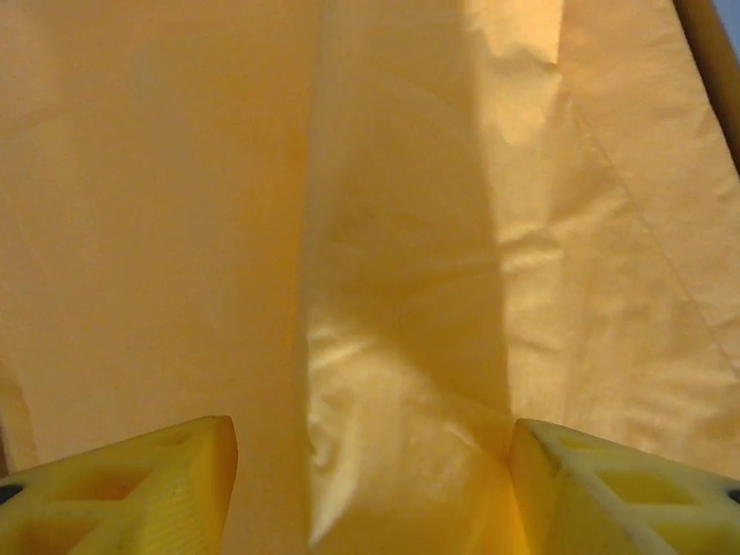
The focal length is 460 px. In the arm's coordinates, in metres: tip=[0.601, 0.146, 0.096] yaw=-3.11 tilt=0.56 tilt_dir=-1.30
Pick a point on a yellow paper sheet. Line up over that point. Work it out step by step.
Yellow paper sheet: at (497, 184)
Where the gripper would land: (385, 417)
Gap right in the picture ~ 0.027 m
Gap up in the picture ~ 0.056 m
Picture right, in the arm's axes = (cos(yaw), sin(yaw)) = (cos(-3.11), sin(-3.11)) = (-1.000, -0.032)
Picture up, in the arm's axes = (-sin(yaw), cos(yaw)) = (0.032, -1.000)
Move = gap right * picture right + gap up * picture up = 0.027 * (-1.000, -0.032) + 0.056 * (0.032, -1.000) = (-0.025, -0.057) m
Target = tip + move = (0.601, 0.146) + (-0.025, -0.057) = (0.576, 0.089) m
Length of the move = sqrt((-0.025)**2 + (-0.057)**2) = 0.062 m
Already lined up (within 0.02 m)? 0.062 >= 0.02, so no
